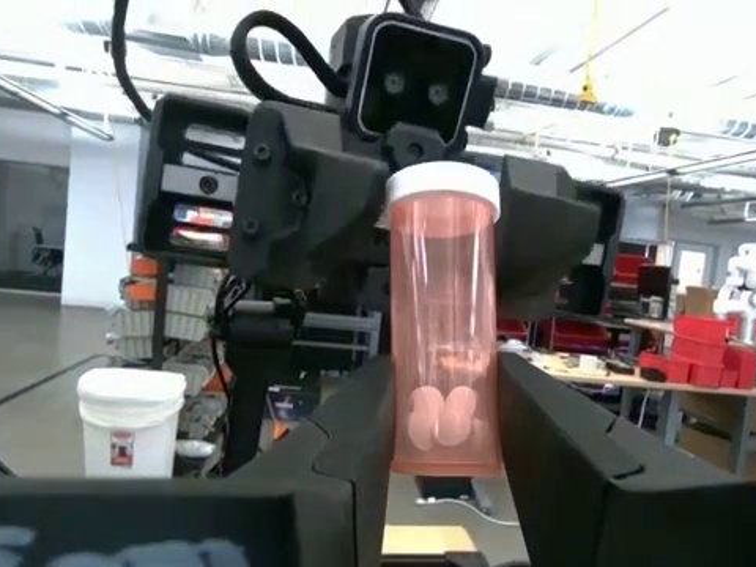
**Question:** Can the hand, opened 0.0098 metres, get around the pink medicine bottle? Write 1 for yes and 0 for no.
**Answer:** 0

**Question:** Tell me the actual length of the pink medicine bottle.
**Answer:** Approx. 0.061 metres

**Question:** Depth estimate for the pink medicine bottle, please.
**Answer:** Approx. 0.100 metres

